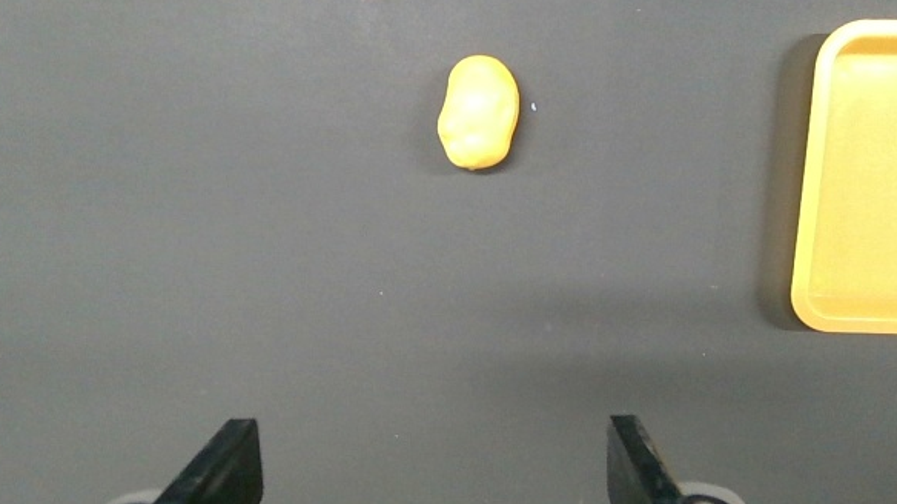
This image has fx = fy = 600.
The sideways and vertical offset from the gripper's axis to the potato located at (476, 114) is 0.5 inches right and 5.0 inches up.
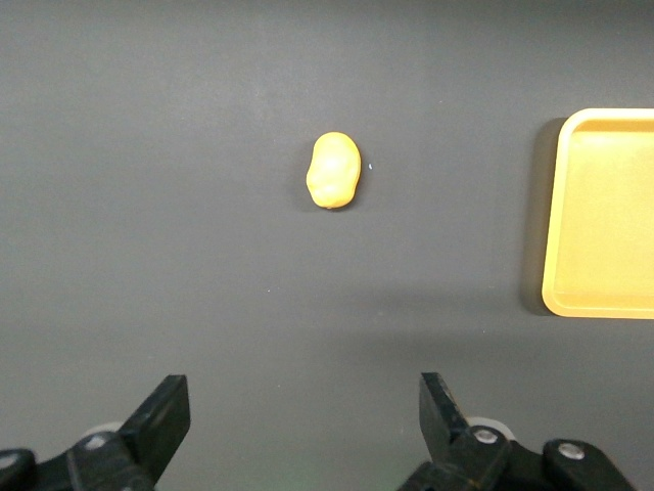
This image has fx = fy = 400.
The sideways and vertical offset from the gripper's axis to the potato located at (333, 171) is 0.5 inches right and 5.1 inches up.
